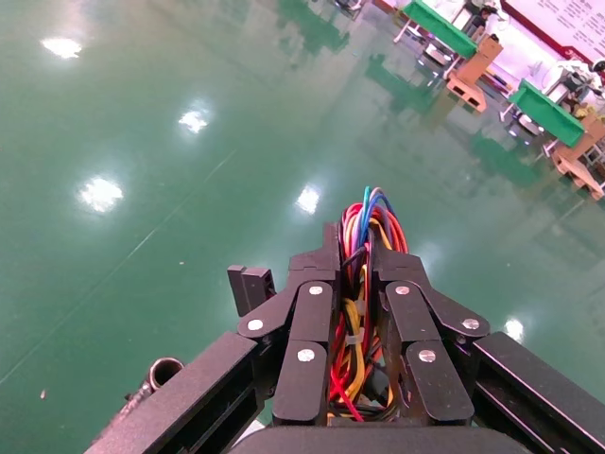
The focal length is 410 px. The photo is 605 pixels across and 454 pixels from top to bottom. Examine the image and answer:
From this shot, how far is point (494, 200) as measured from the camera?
346.7cm

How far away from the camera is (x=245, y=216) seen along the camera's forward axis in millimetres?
1860

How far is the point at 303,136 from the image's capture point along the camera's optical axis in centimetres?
257.2

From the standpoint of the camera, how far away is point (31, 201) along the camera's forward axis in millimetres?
1426

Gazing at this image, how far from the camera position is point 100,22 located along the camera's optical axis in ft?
7.664

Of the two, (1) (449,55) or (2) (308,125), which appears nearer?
(2) (308,125)

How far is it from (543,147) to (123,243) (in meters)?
5.903

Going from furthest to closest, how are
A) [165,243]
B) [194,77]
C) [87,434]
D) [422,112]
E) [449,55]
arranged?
[449,55] > [422,112] > [194,77] > [165,243] > [87,434]

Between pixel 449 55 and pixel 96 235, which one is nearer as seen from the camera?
pixel 96 235

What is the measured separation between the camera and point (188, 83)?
92.50 inches

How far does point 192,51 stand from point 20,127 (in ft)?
4.220

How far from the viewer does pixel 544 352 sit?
2.293m

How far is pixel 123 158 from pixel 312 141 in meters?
1.180

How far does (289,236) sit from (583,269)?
289.5 cm

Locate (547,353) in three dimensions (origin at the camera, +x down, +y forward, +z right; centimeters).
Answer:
(73.3, 229.8, 142.5)

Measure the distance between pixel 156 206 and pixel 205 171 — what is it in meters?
0.346

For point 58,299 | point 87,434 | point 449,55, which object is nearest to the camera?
point 87,434

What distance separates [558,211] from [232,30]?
3.550 m

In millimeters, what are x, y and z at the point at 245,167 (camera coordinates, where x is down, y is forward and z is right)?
(-296, 2087, -284)

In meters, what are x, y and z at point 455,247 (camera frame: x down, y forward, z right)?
(0.130, 2.606, 0.985)

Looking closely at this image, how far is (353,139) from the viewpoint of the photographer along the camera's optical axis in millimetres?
2875

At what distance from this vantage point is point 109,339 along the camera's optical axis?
1.237m

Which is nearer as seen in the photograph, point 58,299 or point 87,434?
point 87,434
